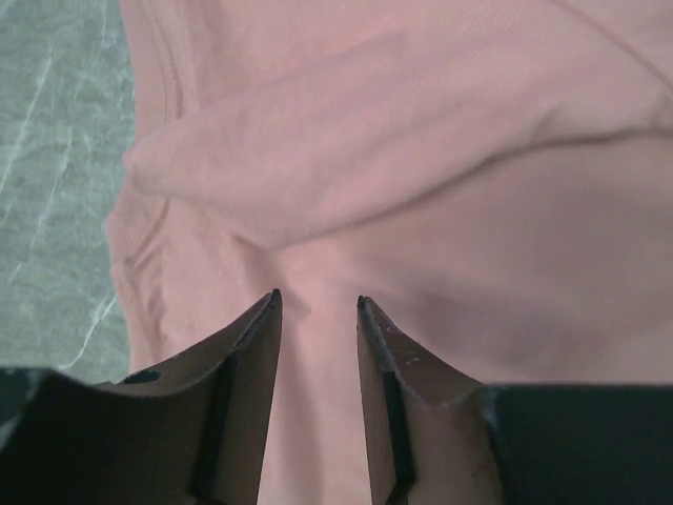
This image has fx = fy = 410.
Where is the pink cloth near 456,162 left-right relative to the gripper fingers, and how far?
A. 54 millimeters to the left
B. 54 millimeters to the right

B

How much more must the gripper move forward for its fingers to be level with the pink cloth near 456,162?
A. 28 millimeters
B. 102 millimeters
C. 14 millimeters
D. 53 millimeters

D

